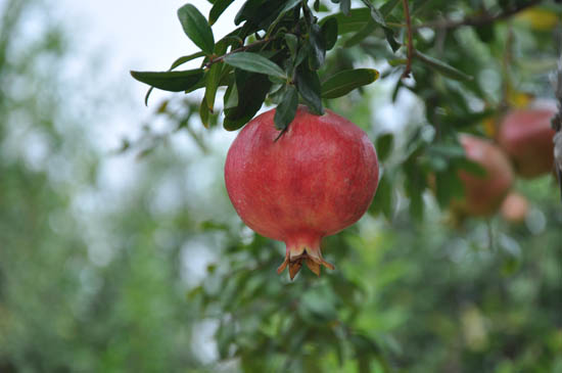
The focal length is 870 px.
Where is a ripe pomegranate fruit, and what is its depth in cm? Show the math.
Pixel: (300, 181)
Opposite edges: (245, 222), (364, 132)
Span in pixels = √((364 − 245)² + (222 − 132)²) = 149 px
Physical span ≈ 8.6 cm
Distance from the camera = focal length × physical span ÷ span in pixels = 870 × 8.6 ÷ 149 = 50.2 cm
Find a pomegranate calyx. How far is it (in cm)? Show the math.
Pixel: (303, 258)
Opposite edges: (279, 266), (330, 263)
Span in pixels = √((330 − 279)² + (266 − 263)²) = 51 px
Physical span ≈ 3.1 cm
Distance from the camera = focal length × physical span ÷ span in pixels = 870 × 3.1 ÷ 51 = 52.9 cm
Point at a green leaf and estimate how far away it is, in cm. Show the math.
Pixel: (170, 79)
Opposite edges: (131, 75), (200, 79)
Span in pixels = √((200 − 131)² + (79 − 75)²) = 69 px
Physical span ≈ 4.2 cm
Distance from the camera = focal length × physical span ÷ span in pixels = 870 × 4.2 ÷ 69 = 53.0 cm
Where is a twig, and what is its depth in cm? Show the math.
Pixel: (236, 51)
Opposite edges: (202, 66), (275, 38)
Span in pixels = √((275 − 202)² + (66 − 38)²) = 78 px
Physical span ≈ 4.7 cm
Distance from the camera = focal length × physical span ÷ span in pixels = 870 × 4.7 ÷ 78 = 52.4 cm
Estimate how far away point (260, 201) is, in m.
0.506
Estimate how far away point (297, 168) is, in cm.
49.6
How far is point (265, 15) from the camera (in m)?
0.532
